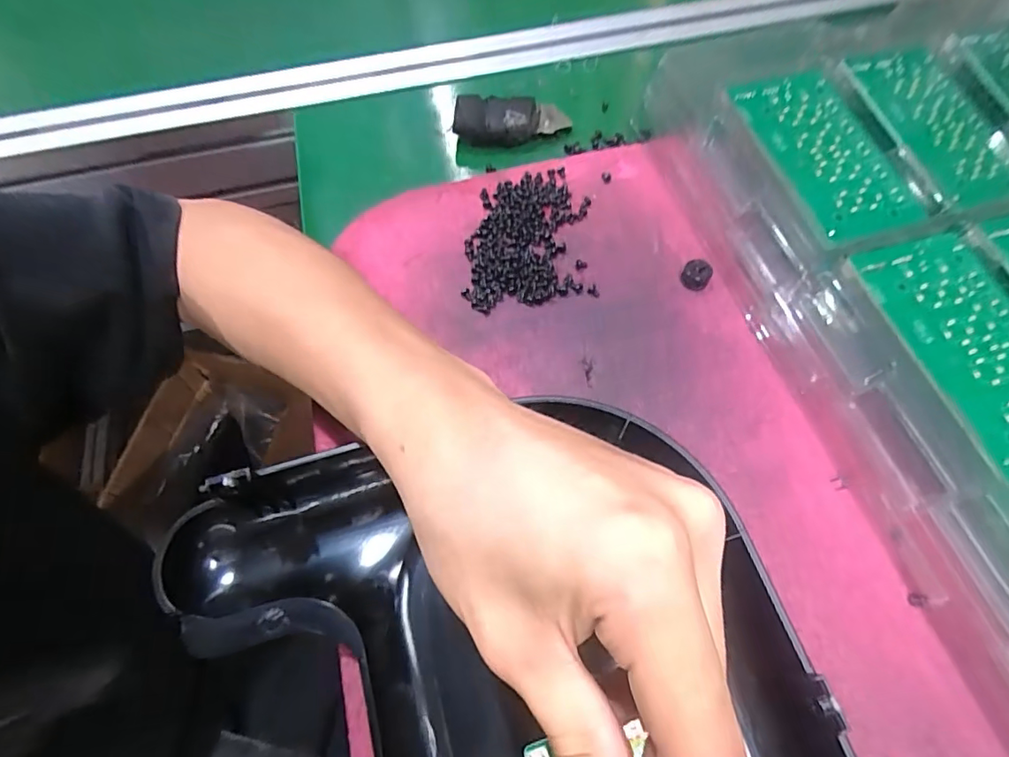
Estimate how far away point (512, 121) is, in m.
0.324
